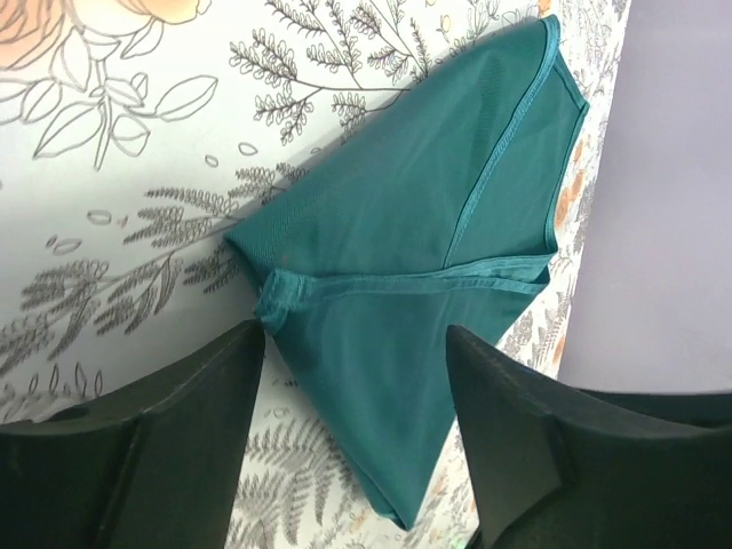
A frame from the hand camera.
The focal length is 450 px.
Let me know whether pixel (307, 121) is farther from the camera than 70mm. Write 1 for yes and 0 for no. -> 1
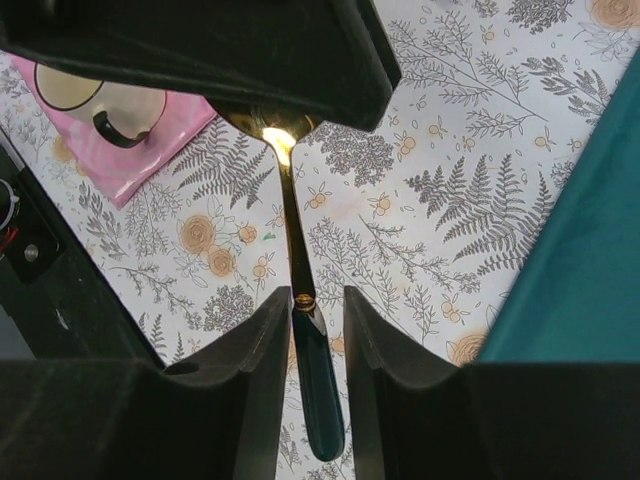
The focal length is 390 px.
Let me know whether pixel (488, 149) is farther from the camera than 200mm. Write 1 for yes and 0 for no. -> 1
